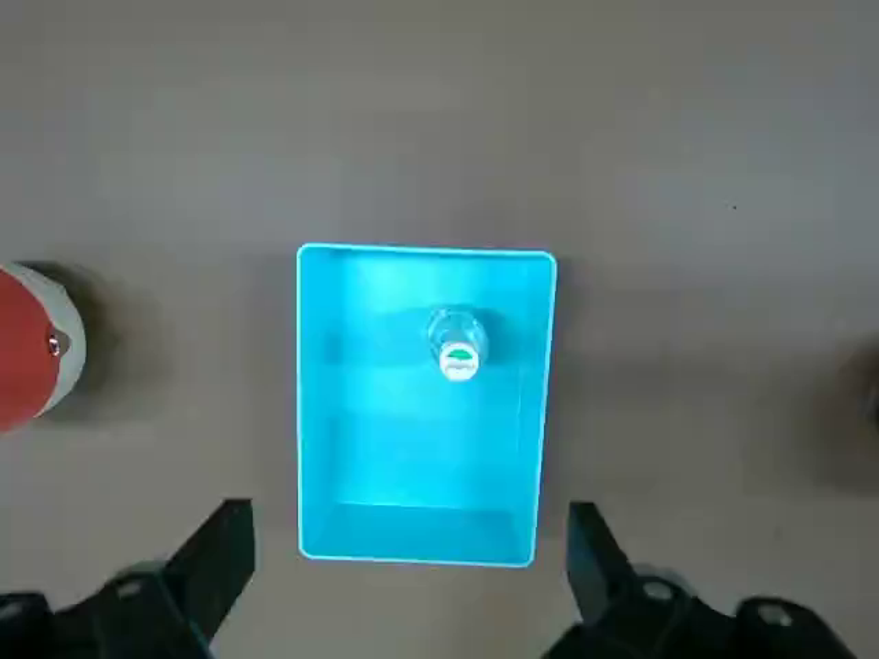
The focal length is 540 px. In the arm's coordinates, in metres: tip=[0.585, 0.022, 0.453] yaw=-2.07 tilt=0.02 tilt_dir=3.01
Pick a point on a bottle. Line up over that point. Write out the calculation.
Bottle: pixel (456, 345)
Going straight down, the gripper lands at: (436, 343)
Offset right in the image ~ 0.017 m
Offset up in the image ~ 0.005 m
Image right, in the arm's axes = (cos(yaw), sin(yaw)) = (cos(-2.07), sin(-2.07)) = (-0.479, -0.878)
Image up, in the arm's axes = (-sin(yaw), cos(yaw)) = (0.878, -0.479)
Move = offset right * image right + offset up * image up = 0.017 * (-0.479, -0.878) + 0.005 * (0.878, -0.479) = (-0.004, -0.017) m
Goal = tip + move = (0.585, 0.022) + (-0.004, -0.017) = (0.581, 0.005) m
Length of the move = sqrt((-0.004)**2 + (-0.017)**2) = 0.017 m
Lined up before moving (within 0.02 m)? 0.017 < 0.02, so yes
